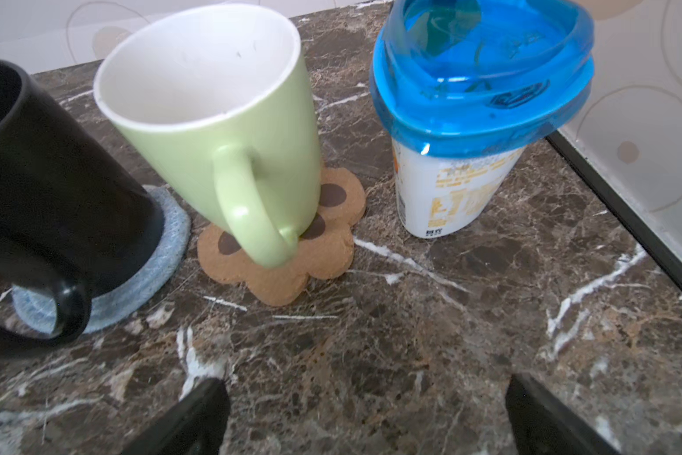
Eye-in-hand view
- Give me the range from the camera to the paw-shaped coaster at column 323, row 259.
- Somewhere near 18.8 cm.
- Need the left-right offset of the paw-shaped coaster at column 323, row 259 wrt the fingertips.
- It comes to 2.7 cm left.
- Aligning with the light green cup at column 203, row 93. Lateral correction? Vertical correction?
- Jog 8.5 cm left and 7.5 cm up.
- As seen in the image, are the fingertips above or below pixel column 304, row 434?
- In the image, the fingertips are above pixel column 304, row 434.
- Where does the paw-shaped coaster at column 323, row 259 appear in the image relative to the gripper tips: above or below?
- In the image, the paw-shaped coaster at column 323, row 259 is above the gripper tips.
